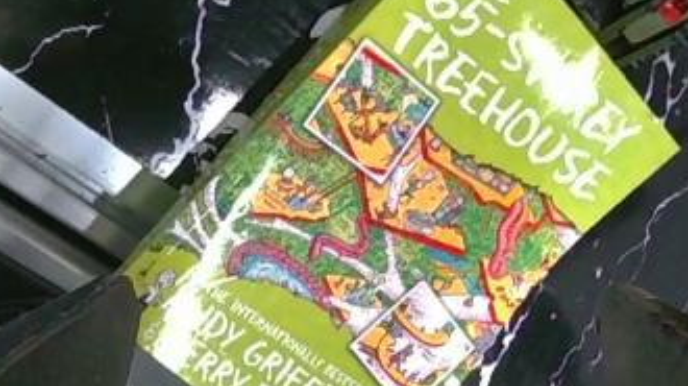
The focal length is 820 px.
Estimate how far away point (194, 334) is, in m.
0.286
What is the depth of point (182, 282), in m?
0.281
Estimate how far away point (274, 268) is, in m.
0.292
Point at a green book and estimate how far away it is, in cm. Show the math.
Pixel: (367, 234)
Opposite edges: (274, 94), (516, 308)
Apparent span = sqrt((516 - 274)^2 + (308 - 94)^2) = 323 px
Physical span: about 12.9 cm
Depth = focal length * physical span / apparent span = 820 * 12.9 / 323 = 32.7 cm
